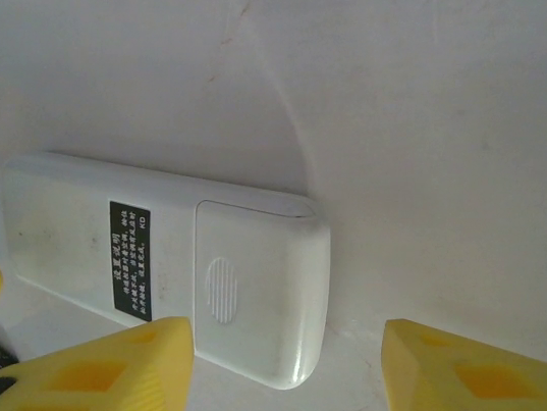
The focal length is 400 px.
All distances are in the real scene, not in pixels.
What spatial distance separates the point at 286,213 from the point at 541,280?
0.061 metres

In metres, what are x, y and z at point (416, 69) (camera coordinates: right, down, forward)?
(0.034, -0.032, 0.092)

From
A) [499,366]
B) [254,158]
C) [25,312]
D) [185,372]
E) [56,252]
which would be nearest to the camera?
[499,366]

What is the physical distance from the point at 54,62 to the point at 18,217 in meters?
0.060

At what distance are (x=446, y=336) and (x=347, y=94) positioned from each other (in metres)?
0.061

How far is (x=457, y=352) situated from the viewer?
0.073m

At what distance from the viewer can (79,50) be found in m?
0.143

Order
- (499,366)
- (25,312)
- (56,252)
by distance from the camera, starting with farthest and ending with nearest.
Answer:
(25,312) > (56,252) > (499,366)

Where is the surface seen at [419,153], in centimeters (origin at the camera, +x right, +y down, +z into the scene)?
(3.5, -1.3, 9.6)

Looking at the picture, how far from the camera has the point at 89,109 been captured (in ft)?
0.483

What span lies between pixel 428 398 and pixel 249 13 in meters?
0.101

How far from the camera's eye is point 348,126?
10.3cm

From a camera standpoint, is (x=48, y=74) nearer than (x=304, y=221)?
No

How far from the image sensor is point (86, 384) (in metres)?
0.073

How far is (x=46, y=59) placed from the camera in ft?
0.501

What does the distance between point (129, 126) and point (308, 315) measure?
0.088 m

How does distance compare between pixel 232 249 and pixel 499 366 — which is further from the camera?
pixel 232 249

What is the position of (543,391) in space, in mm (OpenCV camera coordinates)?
(41, 28, 61)

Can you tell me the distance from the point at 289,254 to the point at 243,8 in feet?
0.225

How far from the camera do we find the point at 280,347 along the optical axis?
107 mm

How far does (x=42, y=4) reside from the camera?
0.485 feet

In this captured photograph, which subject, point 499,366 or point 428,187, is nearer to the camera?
point 499,366

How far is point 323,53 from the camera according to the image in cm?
10.2
